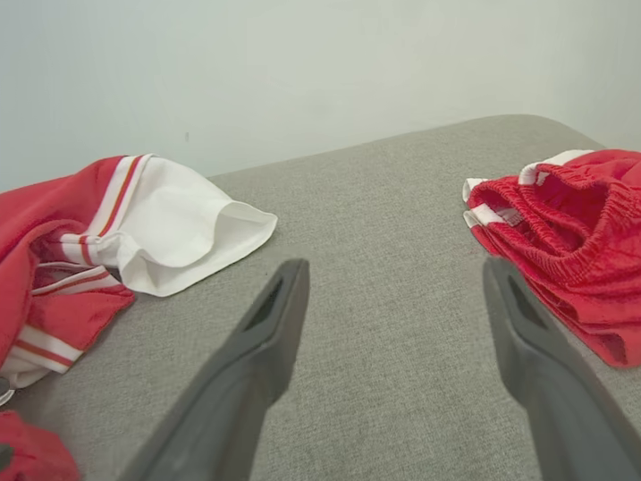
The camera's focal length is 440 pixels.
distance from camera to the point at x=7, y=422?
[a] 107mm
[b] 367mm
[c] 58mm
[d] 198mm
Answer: [d]
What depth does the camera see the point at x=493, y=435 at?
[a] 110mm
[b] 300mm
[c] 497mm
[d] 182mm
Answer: [d]
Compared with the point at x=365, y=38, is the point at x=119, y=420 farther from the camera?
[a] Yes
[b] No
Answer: [b]
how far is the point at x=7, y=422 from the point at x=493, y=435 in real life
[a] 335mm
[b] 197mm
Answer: [b]
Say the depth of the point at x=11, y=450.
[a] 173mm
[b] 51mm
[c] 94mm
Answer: [a]
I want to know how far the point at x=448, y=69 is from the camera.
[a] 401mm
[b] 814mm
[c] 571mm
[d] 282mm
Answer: [c]
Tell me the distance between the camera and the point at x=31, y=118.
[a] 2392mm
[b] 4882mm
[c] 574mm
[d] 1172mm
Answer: [c]
